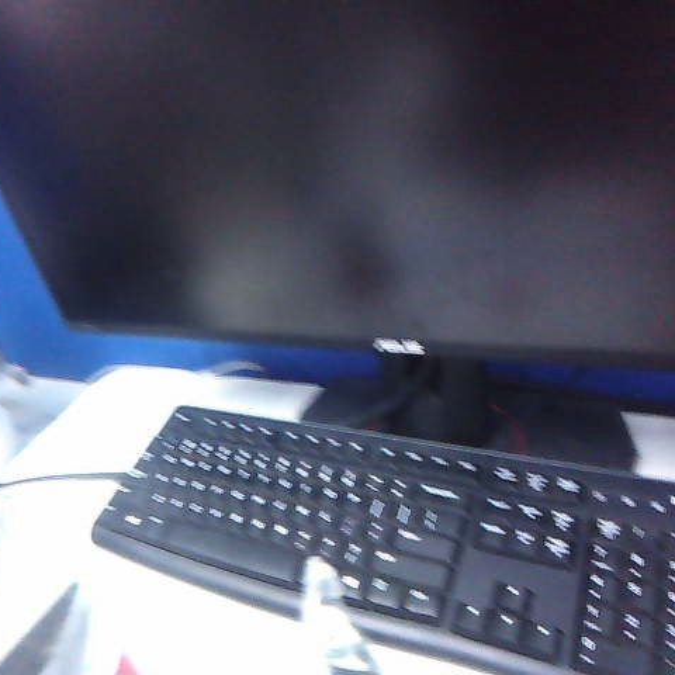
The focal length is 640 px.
Give the lateral move that would center the gripper on the keyboard at 481,558. Answer in cm. Count right as positive. Answer: +14.5
Is the target, the monitor at 450,179, left or right of where the fingers are? Answer: right
Report the distance the monitor at 450,179 lies ahead of the fingertips along the gripper's heading. Answer in cm. Answer: 27.0
If the hand keeps moving straight where it points, how far until the fingertips are level with the keyboard at 481,558? Answer in cm. Answer: 21.0
